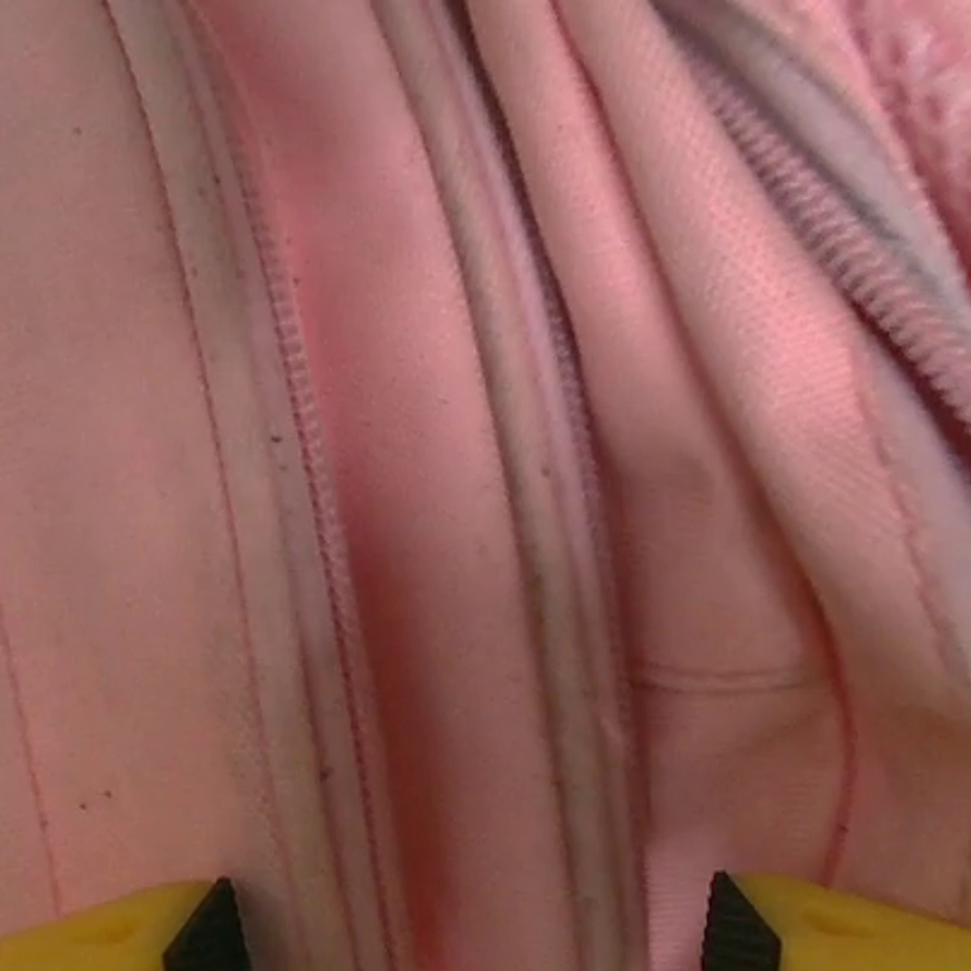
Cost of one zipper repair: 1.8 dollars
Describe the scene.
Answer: A close-up view shows pink fabric with long folds, stitched seams and zipper teeth. Some fuzzy pink material shows in the top right corner. Two yellow gripper fingers with black tips reach in from the bottom corners.
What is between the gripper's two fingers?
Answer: Folded pink fabric is between the two gripper fingers.
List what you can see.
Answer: I can see pink fabric with seams and zipper teeth, some fuzzy pink material, and two yellow and black gripper fingers.
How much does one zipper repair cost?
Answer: One zipper repair costs 1.8 dollars.
how far till the fingertips are even with the pink fabric at (402, 481)
Tell me briefly.
Answer: 0.016 m.
Is the pink fabric at (402, 481) within 0.019 m of the gripper's line of approach?
Answer: No.
